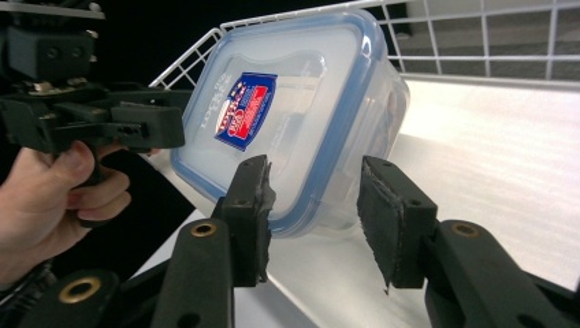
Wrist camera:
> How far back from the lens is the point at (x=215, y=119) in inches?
Roughly 7.4 inches
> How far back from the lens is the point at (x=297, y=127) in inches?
Roughly 5.3 inches
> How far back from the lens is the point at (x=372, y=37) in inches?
Roughly 4.5 inches
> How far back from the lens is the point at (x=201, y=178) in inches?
Roughly 6.6 inches
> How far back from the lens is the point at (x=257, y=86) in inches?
Roughly 6.9 inches
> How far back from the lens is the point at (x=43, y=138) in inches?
Roughly 6.7 inches
